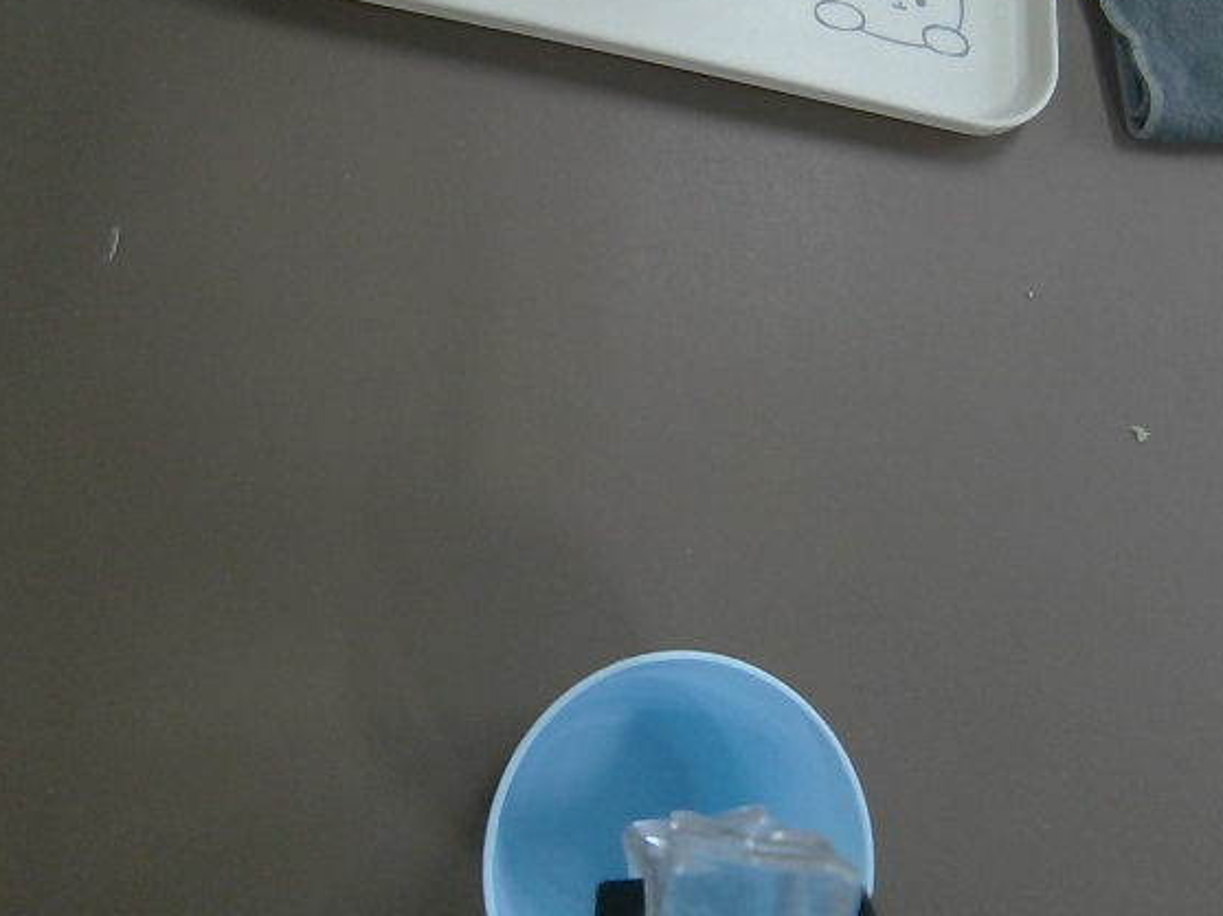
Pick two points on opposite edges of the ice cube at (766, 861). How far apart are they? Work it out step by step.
True size: about 3.3 cm
Edges: (629, 861), (846, 861)
Apparent size = 846 - 629 = 217 px
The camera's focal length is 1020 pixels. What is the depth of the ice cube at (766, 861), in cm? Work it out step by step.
Depth = focal length * true size / apparent size = 1020 * 3.3 / 217 = 15.5 cm
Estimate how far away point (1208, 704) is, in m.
0.319
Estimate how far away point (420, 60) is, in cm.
32.1
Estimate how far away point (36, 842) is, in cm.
23.9
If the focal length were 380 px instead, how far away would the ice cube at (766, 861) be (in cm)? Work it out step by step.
Depth = focal length * true size / apparent size = 380 * 3.3 / 217 = 5.8 cm
